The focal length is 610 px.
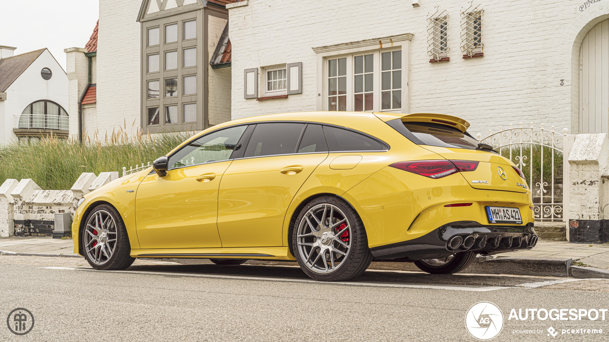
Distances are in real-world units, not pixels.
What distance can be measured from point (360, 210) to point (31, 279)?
346 centimetres

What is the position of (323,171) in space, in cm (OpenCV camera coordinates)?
(17, 0, 554)

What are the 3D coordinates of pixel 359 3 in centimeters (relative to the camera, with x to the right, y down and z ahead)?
(140, -425, 1551)

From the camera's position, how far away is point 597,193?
8562 millimetres

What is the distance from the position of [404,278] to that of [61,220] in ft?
28.9

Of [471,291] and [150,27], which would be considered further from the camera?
[150,27]

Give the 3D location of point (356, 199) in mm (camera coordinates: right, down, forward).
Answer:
(445, 246, 5277)

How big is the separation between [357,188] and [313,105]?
11.1 meters

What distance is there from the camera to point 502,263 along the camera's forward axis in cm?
678

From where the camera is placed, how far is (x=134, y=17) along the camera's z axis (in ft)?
75.9

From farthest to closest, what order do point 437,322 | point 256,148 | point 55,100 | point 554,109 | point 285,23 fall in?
point 55,100
point 285,23
point 554,109
point 256,148
point 437,322

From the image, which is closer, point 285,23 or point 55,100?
point 285,23

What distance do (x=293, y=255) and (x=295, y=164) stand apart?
86cm

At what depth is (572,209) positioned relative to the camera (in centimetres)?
866

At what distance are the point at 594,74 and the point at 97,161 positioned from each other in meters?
11.5

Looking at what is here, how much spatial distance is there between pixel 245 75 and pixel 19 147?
6.91 metres

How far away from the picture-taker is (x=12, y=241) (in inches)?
491

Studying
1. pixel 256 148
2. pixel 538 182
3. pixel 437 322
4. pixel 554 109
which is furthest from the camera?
pixel 554 109

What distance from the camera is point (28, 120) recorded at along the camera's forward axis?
138 ft

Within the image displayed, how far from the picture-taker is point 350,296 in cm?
467

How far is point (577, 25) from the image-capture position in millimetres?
12656

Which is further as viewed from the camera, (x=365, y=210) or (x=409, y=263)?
(x=409, y=263)

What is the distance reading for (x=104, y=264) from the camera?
23.2 feet
